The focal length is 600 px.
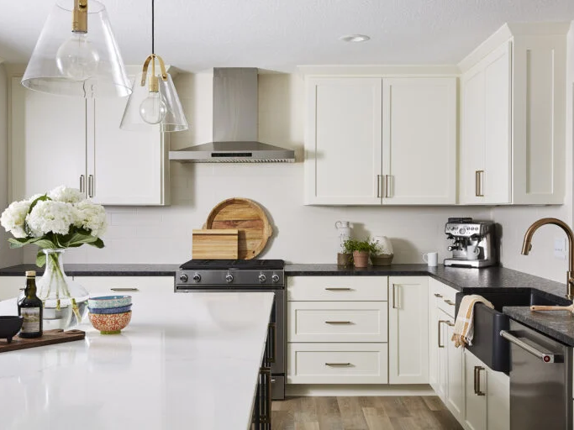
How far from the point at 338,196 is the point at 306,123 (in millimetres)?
579

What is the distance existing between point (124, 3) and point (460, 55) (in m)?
2.25

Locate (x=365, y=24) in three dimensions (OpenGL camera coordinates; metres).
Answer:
(0.45, 1.09, -3.44)

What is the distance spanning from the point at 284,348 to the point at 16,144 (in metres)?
2.48

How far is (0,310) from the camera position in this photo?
252 cm

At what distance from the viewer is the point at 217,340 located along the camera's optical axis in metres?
1.96

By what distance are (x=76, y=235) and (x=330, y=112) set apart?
2.59m

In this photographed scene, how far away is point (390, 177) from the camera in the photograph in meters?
4.34

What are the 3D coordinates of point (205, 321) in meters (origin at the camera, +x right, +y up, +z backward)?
(-0.31, -0.41, -2.30)

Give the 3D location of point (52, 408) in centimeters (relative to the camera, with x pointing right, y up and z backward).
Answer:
(-50, -41, -129)

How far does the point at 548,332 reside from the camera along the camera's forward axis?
2143 mm

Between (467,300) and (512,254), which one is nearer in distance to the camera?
(467,300)

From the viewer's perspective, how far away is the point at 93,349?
1.86 m

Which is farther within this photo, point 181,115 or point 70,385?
point 181,115

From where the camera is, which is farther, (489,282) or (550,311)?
(489,282)

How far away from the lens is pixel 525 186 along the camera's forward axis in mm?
3365

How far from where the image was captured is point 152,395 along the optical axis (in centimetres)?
137

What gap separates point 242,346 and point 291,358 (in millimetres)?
2391

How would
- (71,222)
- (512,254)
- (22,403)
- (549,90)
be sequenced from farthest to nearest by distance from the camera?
(512,254) → (549,90) → (71,222) → (22,403)

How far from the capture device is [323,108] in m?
4.35

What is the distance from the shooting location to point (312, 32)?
11.7 ft

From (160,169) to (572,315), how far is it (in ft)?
9.74

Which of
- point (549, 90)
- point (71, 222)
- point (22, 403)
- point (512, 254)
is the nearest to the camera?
point (22, 403)
